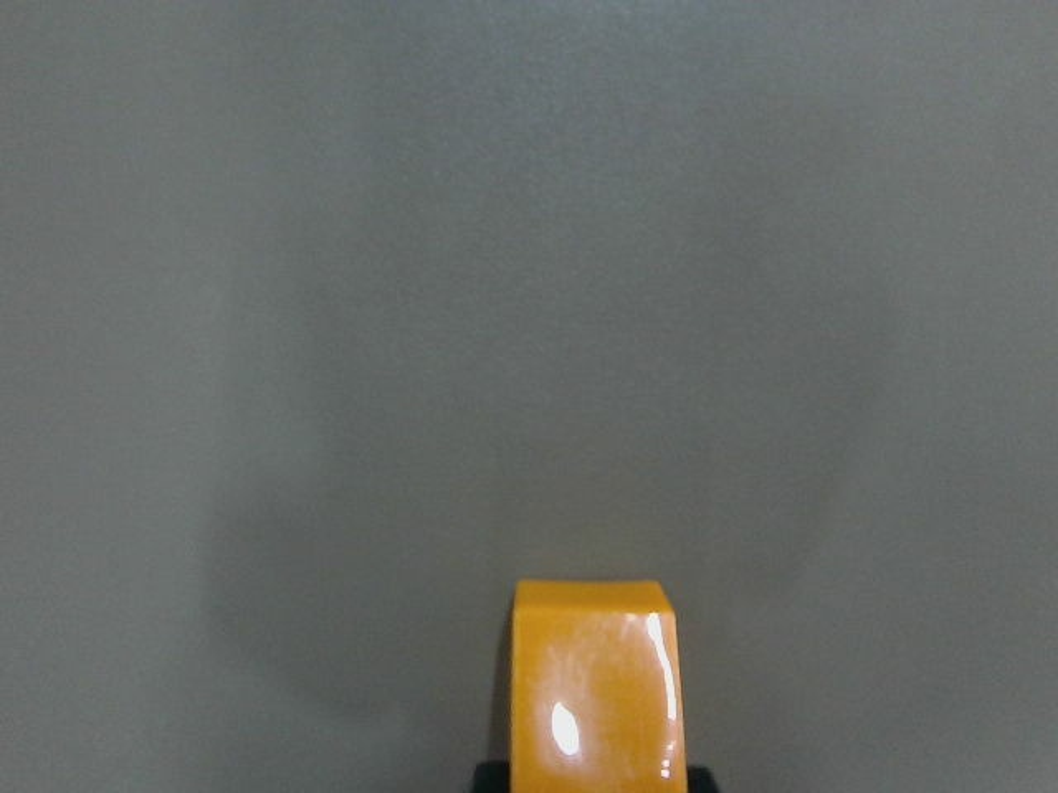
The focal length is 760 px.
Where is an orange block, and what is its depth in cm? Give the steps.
Position in the image: (597, 702)
Edges: (513, 686), (680, 686)
Size in pixels = 680 - 513 = 167 px
Actual size: about 3.0 cm
Distance = focal length * actual size / size in pixels = 760 * 3.0 / 167 = 13.7 cm
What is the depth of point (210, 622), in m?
0.16
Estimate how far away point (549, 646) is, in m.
0.14
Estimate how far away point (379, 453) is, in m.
0.16
